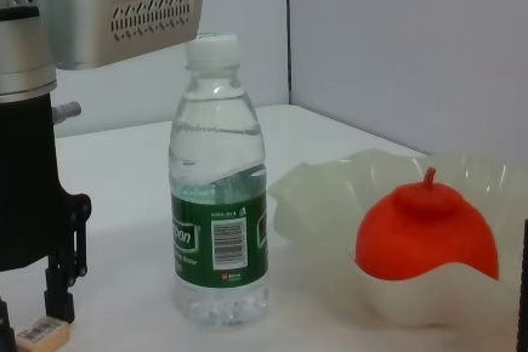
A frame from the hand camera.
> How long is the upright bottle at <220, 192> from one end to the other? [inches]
About 7.1 inches
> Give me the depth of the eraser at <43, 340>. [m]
About 0.430 meters
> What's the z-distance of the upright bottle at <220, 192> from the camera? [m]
About 0.429 meters
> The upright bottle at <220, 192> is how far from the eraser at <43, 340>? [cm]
About 13.4 centimeters
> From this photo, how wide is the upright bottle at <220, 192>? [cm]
About 5.9 centimeters
